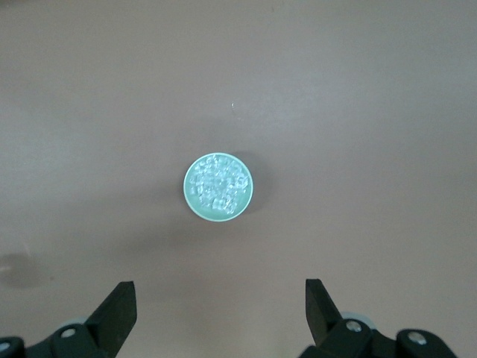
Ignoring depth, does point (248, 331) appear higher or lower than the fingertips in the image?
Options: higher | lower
lower
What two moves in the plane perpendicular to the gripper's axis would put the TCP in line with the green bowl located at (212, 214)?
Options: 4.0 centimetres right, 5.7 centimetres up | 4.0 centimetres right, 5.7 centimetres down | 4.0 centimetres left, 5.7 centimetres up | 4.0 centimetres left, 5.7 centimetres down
4.0 centimetres left, 5.7 centimetres down
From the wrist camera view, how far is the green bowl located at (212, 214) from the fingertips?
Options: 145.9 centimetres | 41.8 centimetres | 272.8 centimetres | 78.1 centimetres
41.8 centimetres
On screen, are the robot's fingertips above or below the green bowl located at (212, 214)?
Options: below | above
below
